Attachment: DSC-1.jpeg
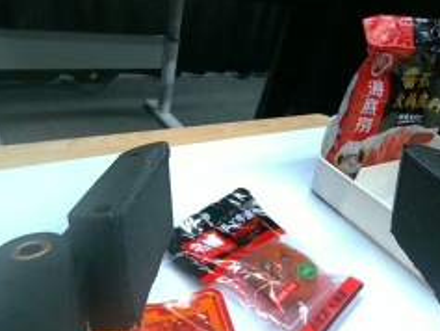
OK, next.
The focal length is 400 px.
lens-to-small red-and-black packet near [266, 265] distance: 33.0cm
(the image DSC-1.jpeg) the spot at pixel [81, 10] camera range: 204.2cm
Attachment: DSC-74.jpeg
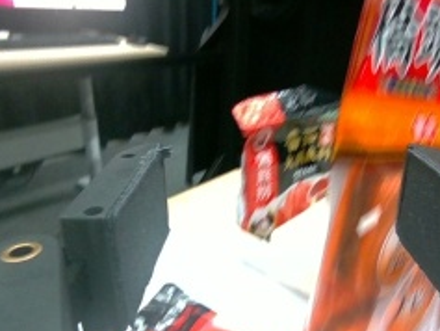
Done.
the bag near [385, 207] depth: 17.1cm
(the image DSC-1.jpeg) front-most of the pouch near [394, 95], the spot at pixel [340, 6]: the pouch near [394, 95]
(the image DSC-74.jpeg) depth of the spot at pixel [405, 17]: 15.0cm
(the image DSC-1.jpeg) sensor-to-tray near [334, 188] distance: 43.9cm
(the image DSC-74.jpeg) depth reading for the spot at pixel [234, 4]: 147.6cm
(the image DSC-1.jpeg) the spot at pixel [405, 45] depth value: 37.5cm
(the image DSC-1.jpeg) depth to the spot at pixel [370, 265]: 38.4cm
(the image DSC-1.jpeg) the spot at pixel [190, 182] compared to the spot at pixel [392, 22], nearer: the spot at pixel [392, 22]
